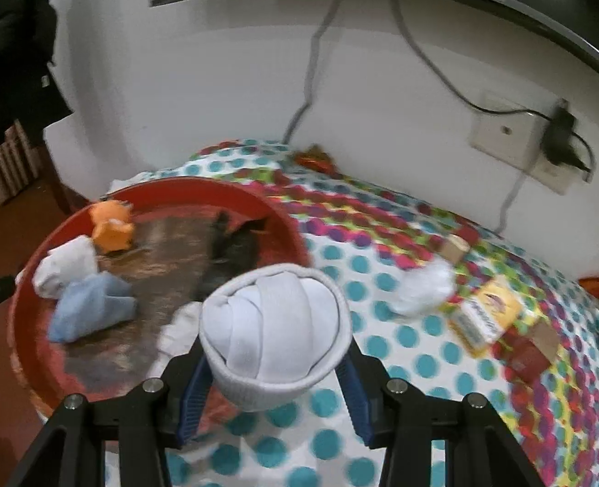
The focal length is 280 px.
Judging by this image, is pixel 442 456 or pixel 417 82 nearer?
pixel 442 456

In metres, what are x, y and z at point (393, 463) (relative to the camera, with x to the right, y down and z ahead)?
(0.023, 0.049, 0.046)

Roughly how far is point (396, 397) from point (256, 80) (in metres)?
0.493

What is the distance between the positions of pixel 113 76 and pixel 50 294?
0.705 meters

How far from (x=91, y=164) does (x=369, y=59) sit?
1203 mm

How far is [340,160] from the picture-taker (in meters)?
0.450

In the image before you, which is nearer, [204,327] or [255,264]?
[204,327]

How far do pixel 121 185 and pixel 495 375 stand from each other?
0.871m

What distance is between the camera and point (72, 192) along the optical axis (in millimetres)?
1311

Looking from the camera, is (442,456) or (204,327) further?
(442,456)

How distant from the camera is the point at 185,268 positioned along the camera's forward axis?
0.281 metres

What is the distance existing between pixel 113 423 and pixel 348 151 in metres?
0.448

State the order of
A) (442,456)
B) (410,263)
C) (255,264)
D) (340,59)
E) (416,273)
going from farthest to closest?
(340,59), (410,263), (255,264), (416,273), (442,456)

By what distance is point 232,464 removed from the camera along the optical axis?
149 mm

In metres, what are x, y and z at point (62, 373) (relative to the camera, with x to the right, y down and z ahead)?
(-0.217, 0.119, 0.168)

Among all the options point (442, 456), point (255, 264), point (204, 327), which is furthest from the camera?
point (255, 264)

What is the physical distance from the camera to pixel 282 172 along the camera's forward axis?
0.427 m

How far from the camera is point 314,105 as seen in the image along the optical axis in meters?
0.410

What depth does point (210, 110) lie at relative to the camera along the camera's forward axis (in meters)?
0.511

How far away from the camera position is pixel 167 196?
1.158ft

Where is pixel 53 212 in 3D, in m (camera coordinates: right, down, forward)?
(-1.576, -0.225, 1.289)

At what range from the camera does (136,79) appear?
0.542m

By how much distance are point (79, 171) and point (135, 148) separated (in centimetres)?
73.0
